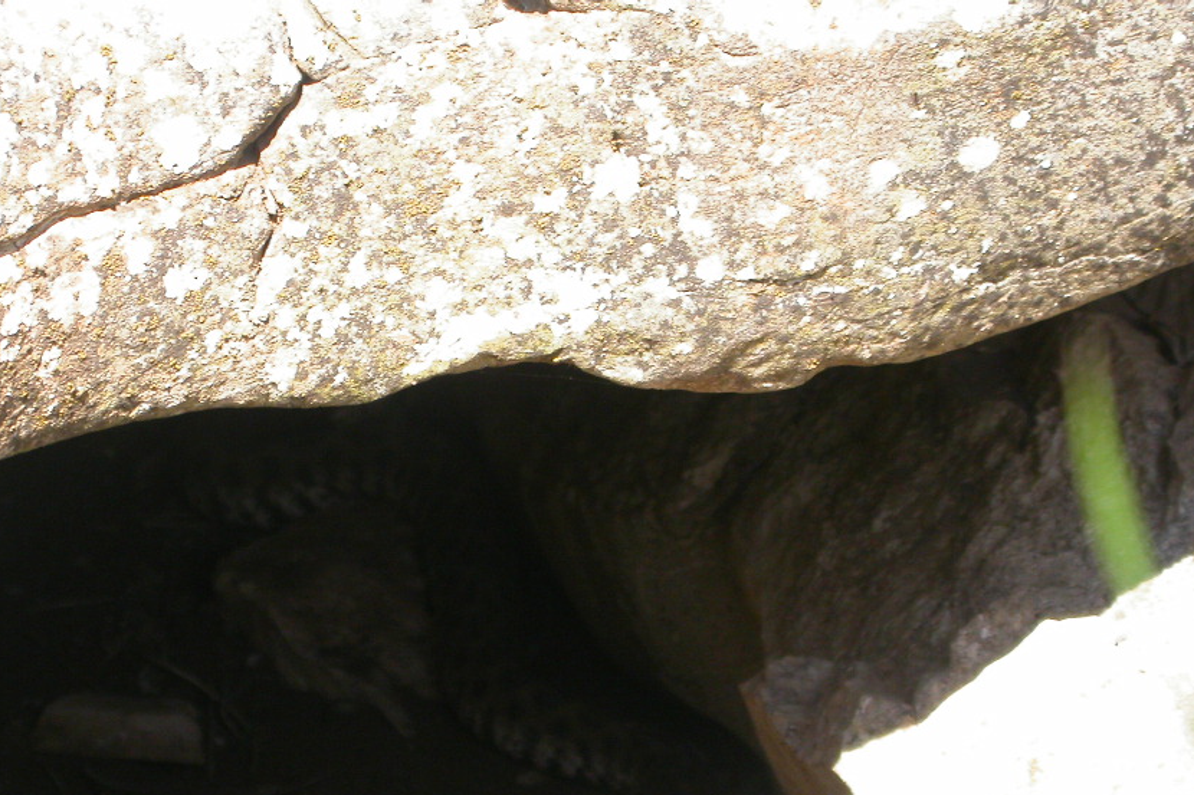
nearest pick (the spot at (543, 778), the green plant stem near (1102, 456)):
the green plant stem near (1102, 456)
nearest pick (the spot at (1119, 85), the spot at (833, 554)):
the spot at (1119, 85)
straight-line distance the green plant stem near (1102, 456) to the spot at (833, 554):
11.4 centimetres
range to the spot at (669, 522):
91.9 centimetres
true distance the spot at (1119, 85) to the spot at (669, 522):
32.4 centimetres
